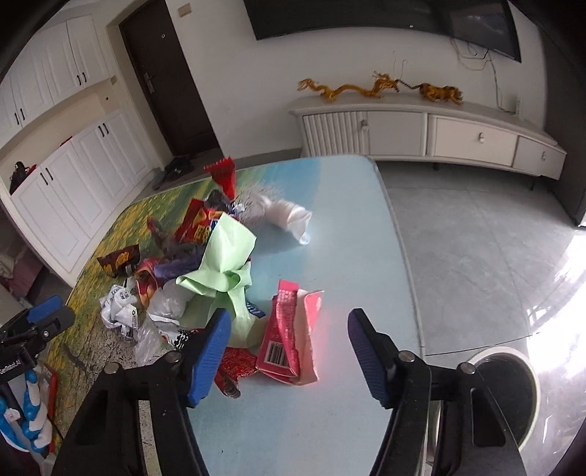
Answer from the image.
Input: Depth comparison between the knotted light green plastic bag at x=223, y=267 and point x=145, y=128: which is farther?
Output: point x=145, y=128
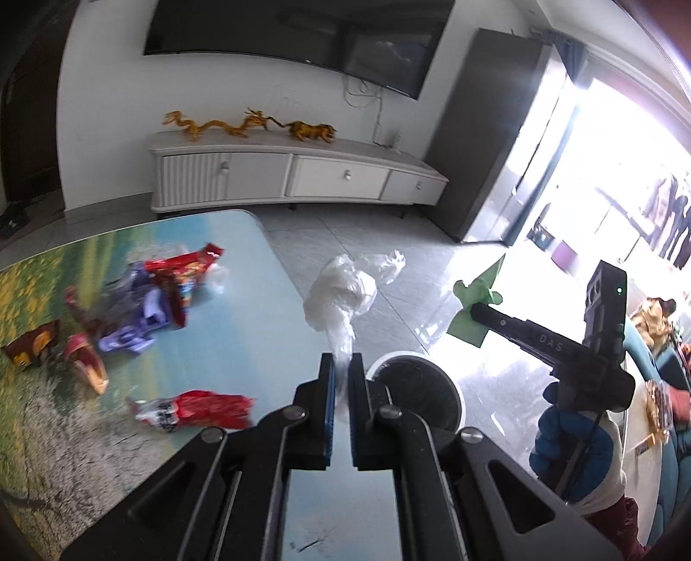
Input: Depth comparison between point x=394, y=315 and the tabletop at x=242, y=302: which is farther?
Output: point x=394, y=315
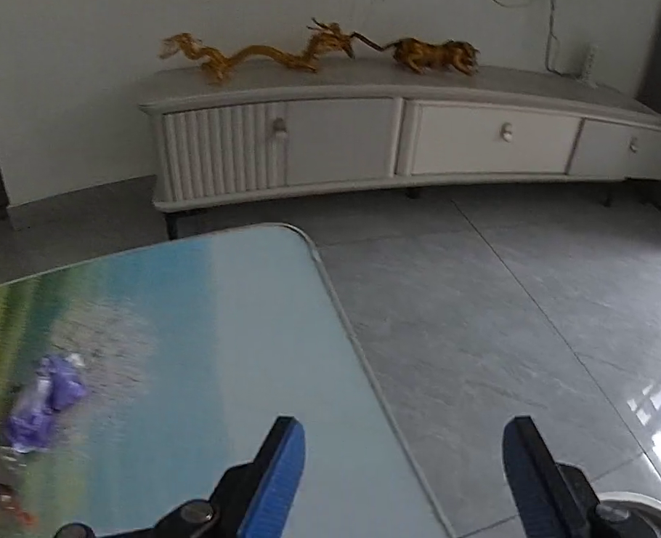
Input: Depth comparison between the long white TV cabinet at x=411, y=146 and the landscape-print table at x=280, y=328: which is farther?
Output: the long white TV cabinet
